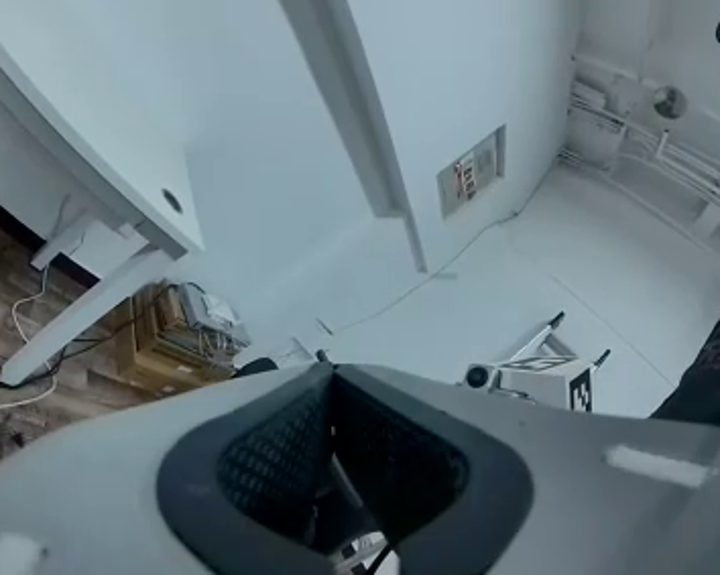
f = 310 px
Q1. Could you figure out which of the surface at (578, 401) and the surface at (157, 267) is farther away?
A1. surface at (157, 267)

Q2. Could you figure out which of the surface at (228, 350) and the surface at (147, 206) is farther away?
A2. surface at (228, 350)

Q3. Could you figure out which of the surface at (137, 320) and the surface at (289, 226) is farther away?
A3. surface at (289, 226)

